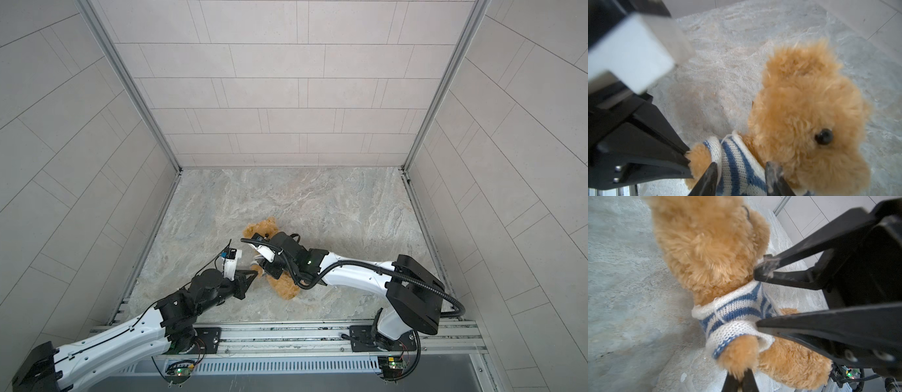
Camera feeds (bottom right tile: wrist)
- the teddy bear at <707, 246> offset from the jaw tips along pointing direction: 26 millimetres
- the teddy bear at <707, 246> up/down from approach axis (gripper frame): up: 84 millimetres
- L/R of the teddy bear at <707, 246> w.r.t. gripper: left
